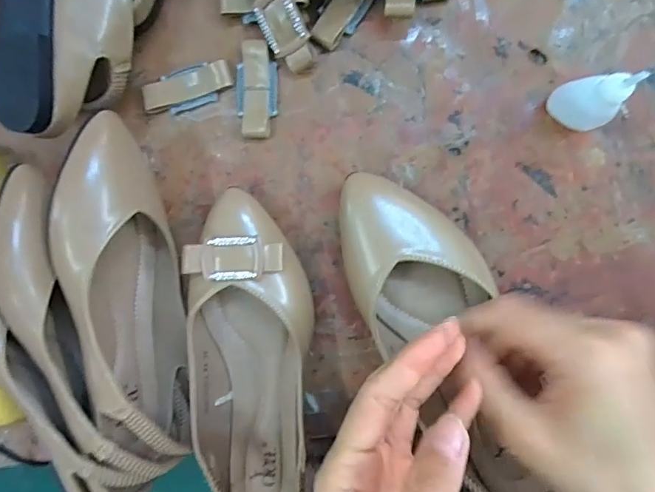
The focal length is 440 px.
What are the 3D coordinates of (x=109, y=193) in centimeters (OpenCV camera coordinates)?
(-13.7, -3.3, 27.1)

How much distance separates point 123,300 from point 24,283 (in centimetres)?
6.6

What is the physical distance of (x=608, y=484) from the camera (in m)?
0.181

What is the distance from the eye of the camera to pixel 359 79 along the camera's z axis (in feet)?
1.003

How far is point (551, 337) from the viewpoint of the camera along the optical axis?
0.193 m

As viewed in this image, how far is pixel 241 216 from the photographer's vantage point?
29.6 cm

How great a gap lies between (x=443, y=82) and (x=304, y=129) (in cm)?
10.0

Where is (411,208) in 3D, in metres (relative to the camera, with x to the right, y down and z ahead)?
(0.054, -0.025, 0.287)

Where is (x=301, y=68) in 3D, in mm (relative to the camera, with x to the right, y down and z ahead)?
(-17, -121, 297)

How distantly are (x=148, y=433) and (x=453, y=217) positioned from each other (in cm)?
24.5

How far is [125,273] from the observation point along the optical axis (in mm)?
311

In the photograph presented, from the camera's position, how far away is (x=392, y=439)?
0.215 m

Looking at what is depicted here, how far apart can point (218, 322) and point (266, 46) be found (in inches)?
7.80

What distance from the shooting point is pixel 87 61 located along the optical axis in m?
0.272

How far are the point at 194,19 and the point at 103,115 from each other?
103 mm

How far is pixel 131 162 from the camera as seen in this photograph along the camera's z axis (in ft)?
0.916

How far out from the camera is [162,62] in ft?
1.037

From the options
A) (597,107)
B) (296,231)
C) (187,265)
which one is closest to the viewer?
(597,107)

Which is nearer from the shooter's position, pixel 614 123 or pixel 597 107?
pixel 597 107

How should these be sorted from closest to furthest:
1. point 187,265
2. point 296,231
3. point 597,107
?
point 597,107 < point 187,265 < point 296,231

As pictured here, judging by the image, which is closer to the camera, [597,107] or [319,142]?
[597,107]

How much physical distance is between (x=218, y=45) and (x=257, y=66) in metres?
0.034

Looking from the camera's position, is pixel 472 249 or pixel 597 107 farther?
pixel 472 249
